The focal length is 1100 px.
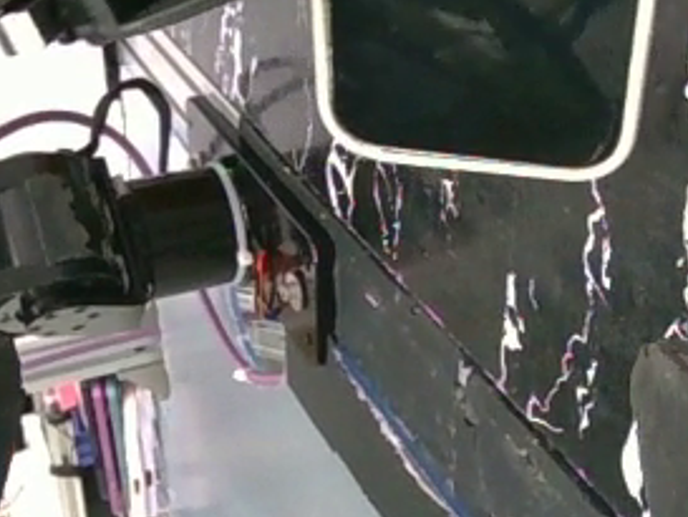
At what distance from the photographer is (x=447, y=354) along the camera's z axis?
1.303ft

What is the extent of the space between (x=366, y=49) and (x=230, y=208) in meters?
0.308

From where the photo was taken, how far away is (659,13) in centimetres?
24.6

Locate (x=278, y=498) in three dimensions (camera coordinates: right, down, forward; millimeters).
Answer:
(-38, 142, 657)

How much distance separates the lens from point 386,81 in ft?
0.841

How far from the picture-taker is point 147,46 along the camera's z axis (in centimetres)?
74.2

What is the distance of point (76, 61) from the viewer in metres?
0.821

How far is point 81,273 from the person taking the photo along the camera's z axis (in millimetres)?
504

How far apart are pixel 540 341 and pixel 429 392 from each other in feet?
0.331

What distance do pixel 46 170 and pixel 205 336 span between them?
0.259 metres

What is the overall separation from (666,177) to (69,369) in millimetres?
697

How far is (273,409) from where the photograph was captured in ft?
2.046

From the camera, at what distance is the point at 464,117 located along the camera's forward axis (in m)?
0.258

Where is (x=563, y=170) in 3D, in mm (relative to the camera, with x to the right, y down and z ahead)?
(53, -21, 261)

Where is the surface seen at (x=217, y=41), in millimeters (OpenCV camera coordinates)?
(-66, -114, 575)

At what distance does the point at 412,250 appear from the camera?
400 mm
